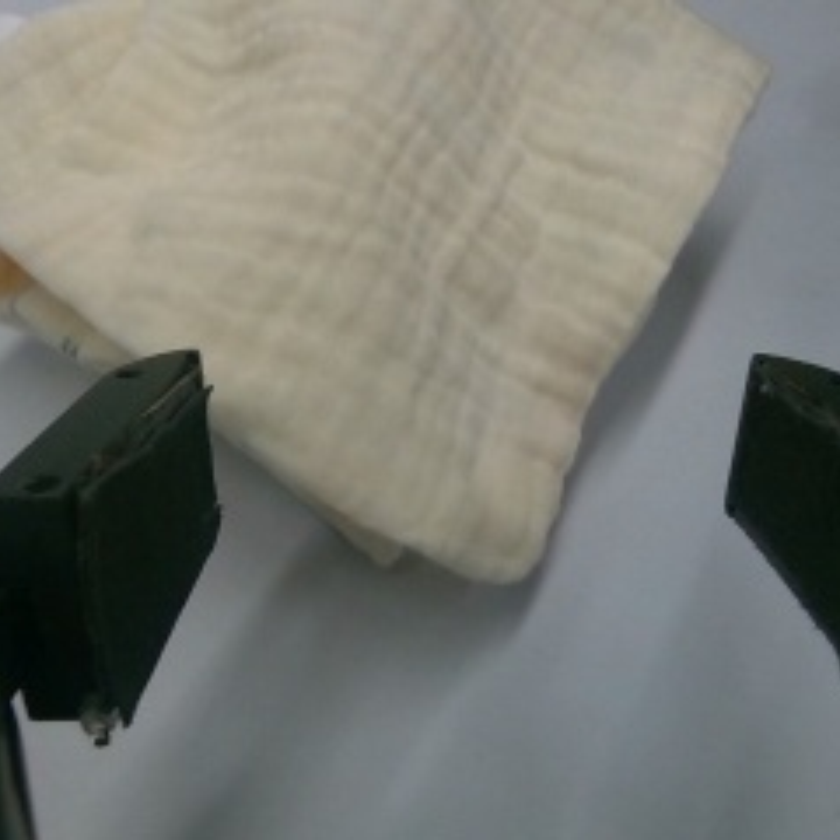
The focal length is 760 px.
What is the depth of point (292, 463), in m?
0.110
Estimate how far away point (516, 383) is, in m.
0.133
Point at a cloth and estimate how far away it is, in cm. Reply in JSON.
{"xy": [365, 194], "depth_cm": 12.4}
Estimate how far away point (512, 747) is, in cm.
12.6
